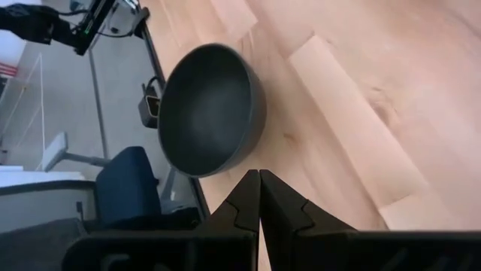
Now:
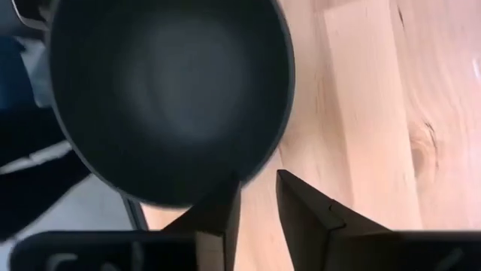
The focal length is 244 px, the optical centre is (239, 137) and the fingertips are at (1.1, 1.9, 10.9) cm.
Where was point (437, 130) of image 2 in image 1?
[385, 89]
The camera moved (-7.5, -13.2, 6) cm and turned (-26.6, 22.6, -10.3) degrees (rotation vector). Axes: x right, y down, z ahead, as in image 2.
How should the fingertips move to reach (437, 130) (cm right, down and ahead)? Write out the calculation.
Same point in image 1: (385, 89)
Lens distortion: small
With the camera's turn undone = (385, 89) rotated by (26.6, -22.6, 10.3) degrees = (305, -10)
Parallax in y = -10 - 130 = -140 px
Pixels from centre = -10 - 137 = -147 px
Depth = (focal length × move down - pixels from centre × move ahead) / parallax = (244 × (-13.2) - (-147) × 6) / (-140) = (-3220.8 - (-882)) / (-140) = -2338.8 / (-140) = 16.7 cm
Right of the camera ≈ 13.8 cm
Down from the camera ≈ -0.5 cm
From the fingertips = (right, down, depth) - fingertips = (13.8, -0.5, 16.7) - (1.1, 1.9, 10.9) = (12.7, -2.4, 5.8) cm
Would the fingertips close on that exact spot? no
